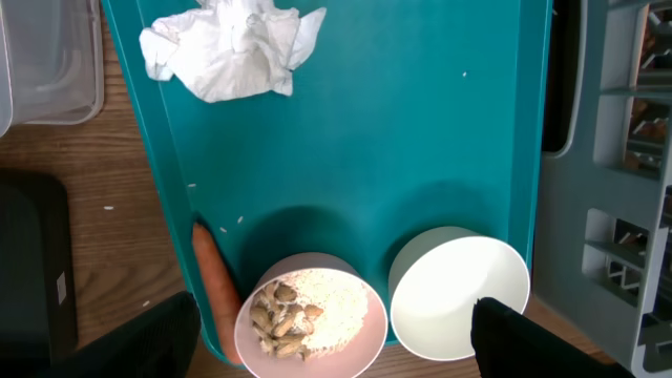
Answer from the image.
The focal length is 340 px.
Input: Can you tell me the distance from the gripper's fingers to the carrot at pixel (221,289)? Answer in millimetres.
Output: 207
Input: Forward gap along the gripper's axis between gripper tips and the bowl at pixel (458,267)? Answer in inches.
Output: 6.7
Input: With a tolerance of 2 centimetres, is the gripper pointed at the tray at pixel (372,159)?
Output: no
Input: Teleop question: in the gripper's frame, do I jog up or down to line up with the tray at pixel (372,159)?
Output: down
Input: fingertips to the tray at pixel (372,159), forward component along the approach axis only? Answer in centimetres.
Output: 18.8
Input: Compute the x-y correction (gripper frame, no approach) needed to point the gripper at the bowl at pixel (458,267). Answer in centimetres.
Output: right: 10.7, down: 12.2
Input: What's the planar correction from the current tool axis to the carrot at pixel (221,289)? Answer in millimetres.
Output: left: 93, down: 120
